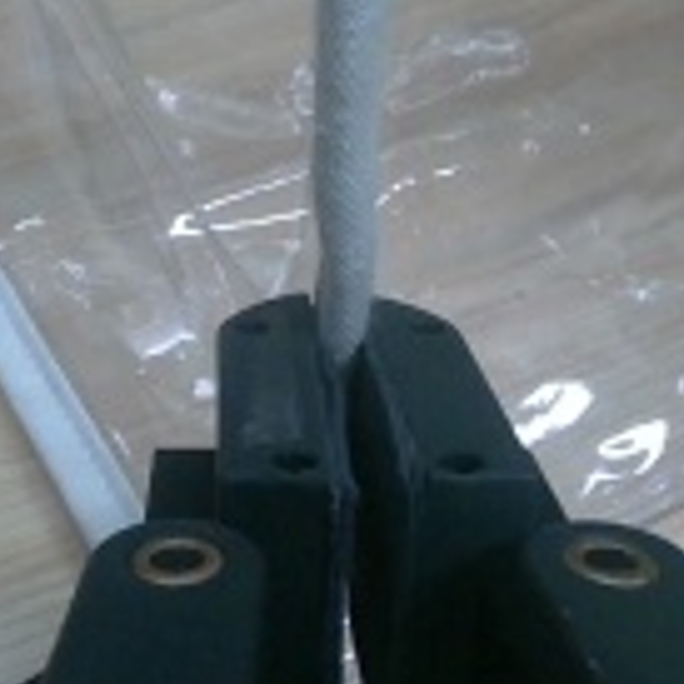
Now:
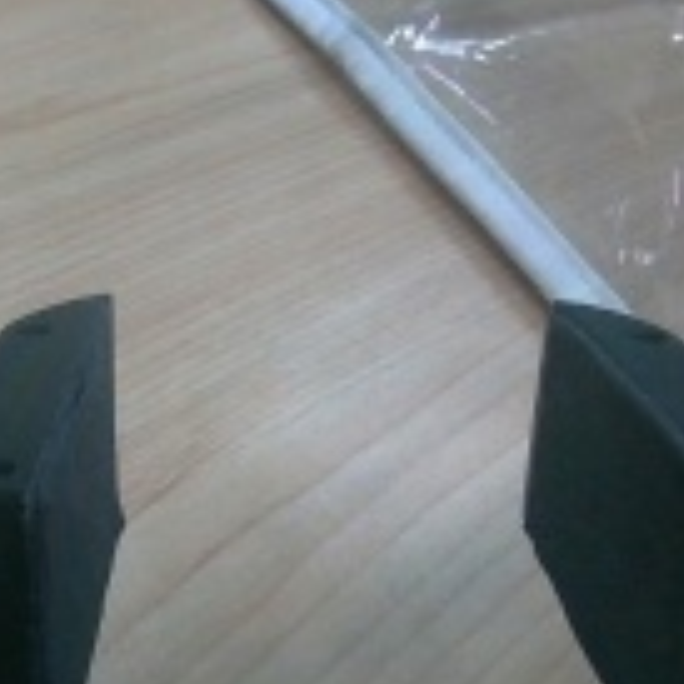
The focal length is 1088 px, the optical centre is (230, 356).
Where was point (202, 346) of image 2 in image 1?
hidden
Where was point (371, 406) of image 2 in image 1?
out of view
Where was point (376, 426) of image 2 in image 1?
out of view
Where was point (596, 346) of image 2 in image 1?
on the gripper
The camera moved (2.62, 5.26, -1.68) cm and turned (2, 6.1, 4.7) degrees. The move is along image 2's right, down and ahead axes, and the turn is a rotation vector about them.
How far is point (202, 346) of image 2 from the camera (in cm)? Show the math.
Match in image 1: hidden, so can't triangulate
Depth: about 19.4 cm
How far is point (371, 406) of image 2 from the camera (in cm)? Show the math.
Match in image 1: out of view, so can't triangulate
Depth: about 18.8 cm
